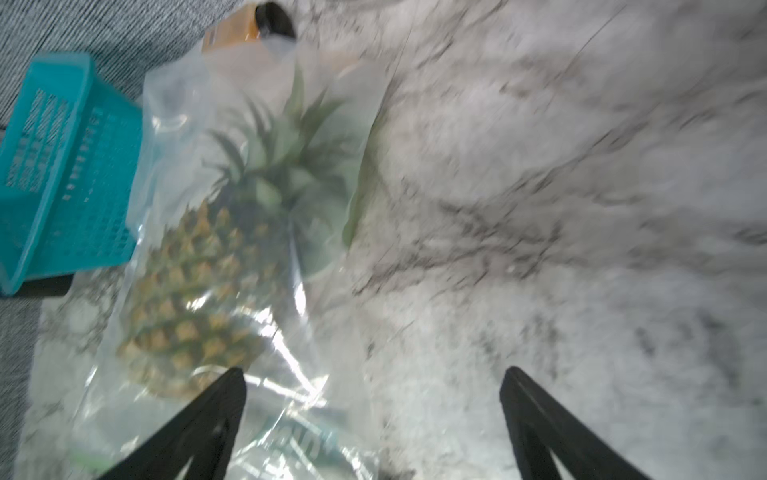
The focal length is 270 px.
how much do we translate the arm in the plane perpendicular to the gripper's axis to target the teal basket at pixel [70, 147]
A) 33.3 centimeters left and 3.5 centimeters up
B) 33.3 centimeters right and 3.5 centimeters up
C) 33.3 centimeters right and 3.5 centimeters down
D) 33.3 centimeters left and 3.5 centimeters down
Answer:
A)
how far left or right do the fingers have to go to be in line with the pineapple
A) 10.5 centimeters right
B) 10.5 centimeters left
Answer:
B)
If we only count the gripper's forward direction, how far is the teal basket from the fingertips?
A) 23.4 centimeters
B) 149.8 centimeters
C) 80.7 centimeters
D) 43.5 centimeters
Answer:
A)
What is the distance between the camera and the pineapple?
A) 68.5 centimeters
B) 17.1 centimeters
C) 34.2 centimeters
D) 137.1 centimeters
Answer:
B)
